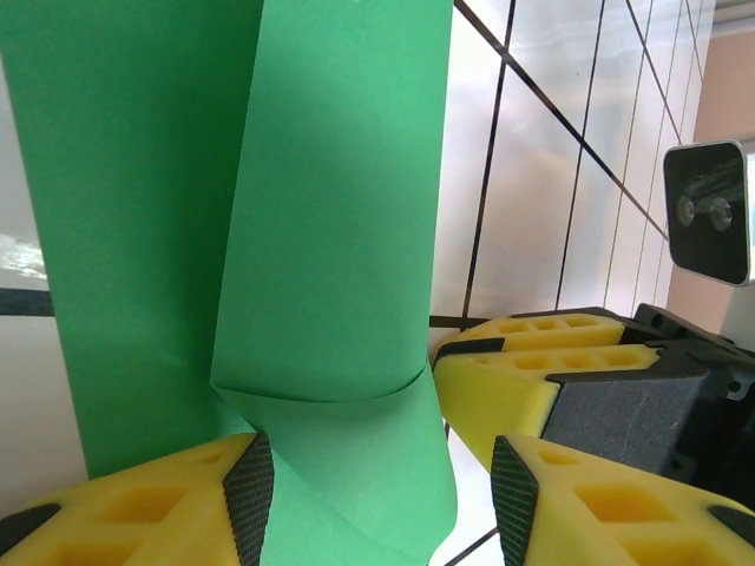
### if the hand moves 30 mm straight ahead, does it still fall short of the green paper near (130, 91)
No.

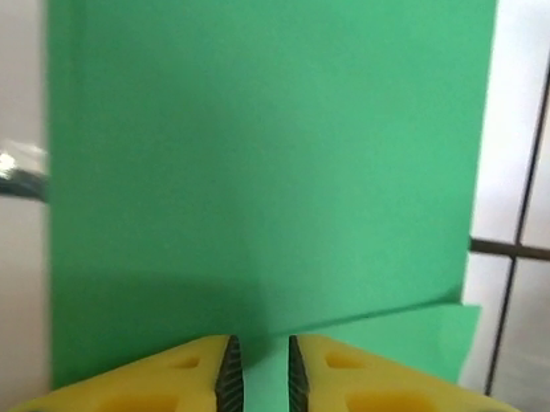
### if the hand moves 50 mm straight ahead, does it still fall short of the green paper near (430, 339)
No.

